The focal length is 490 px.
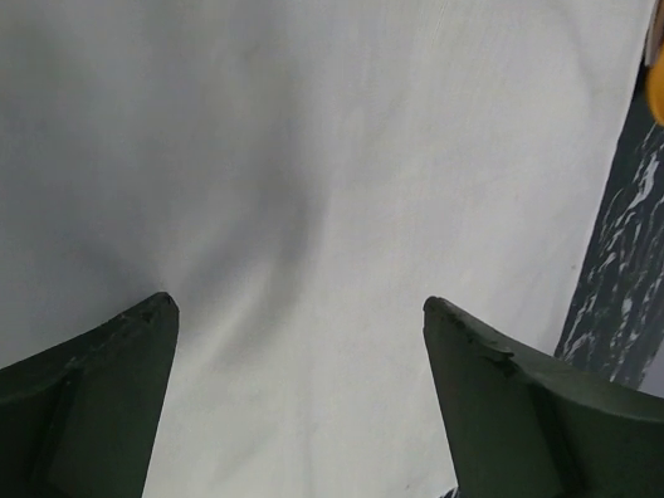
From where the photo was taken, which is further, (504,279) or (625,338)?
(625,338)

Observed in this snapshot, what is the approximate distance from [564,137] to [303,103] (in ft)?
0.575

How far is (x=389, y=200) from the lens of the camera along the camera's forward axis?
198 mm

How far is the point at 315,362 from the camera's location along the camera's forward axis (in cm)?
20.9

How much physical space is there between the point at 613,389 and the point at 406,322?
0.515 feet

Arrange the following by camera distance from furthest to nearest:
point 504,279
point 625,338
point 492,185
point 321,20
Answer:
point 625,338 > point 504,279 > point 492,185 > point 321,20

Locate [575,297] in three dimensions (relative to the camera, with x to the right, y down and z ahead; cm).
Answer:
(18.2, 3.6, 37.3)

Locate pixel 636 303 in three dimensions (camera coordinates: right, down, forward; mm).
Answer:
(293, 53, 481)

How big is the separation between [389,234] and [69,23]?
13.7cm

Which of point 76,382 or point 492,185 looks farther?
point 492,185

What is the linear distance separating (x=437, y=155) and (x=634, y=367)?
1.678ft

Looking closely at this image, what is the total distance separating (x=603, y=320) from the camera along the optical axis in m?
0.436

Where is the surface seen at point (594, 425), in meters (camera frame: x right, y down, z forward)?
(0.033, 0.022, 0.063)

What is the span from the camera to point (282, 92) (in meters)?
0.148

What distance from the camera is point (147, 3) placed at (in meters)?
0.115

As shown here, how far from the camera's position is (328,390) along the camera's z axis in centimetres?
22.3

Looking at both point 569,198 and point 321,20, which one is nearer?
point 321,20

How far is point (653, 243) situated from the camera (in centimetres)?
43.8

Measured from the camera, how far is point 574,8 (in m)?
0.227

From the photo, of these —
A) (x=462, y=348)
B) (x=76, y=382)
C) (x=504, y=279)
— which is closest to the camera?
(x=76, y=382)

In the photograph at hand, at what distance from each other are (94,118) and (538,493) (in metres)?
0.122

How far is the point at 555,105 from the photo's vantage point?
0.818 feet

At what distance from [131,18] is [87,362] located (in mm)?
81
